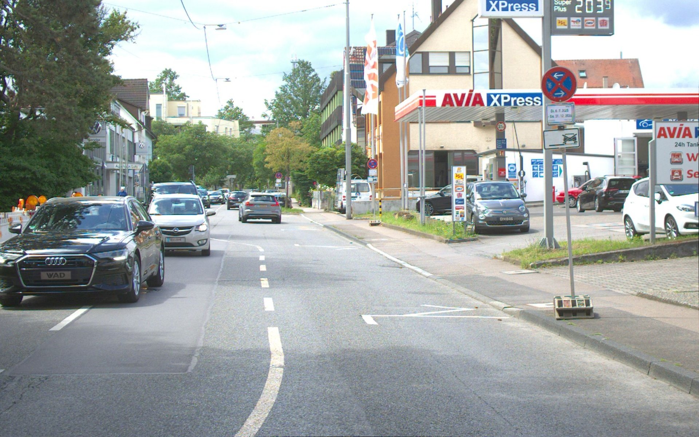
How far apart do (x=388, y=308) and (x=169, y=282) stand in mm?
5042

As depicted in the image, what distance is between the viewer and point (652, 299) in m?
16.9

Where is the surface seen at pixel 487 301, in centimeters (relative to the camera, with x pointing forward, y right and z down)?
(1799, 202, 126)

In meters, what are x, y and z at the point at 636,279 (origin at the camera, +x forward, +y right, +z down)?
(20.28, 4.70, 1.06)

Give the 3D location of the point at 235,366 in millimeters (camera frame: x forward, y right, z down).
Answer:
(10776, -964, 1311)

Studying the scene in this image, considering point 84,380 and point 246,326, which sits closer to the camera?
point 84,380

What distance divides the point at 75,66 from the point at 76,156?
9008 millimetres

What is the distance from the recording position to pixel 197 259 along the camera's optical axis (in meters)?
27.0

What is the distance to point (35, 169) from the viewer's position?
51.1 m

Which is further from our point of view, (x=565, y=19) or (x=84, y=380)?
(x=565, y=19)

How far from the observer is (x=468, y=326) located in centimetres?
1449

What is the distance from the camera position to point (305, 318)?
1496 cm

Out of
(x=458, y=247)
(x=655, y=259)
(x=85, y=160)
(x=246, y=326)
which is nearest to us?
(x=246, y=326)

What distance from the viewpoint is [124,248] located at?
16698mm

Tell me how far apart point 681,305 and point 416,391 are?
7271mm

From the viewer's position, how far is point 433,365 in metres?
11.1

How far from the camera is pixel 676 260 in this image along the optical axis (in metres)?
24.1

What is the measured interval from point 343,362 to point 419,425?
311 centimetres

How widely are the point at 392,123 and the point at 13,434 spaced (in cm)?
6682

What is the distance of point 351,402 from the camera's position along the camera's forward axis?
29.5 ft

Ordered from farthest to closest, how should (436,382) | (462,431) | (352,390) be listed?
(436,382), (352,390), (462,431)

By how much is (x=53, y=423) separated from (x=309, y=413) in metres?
1.70
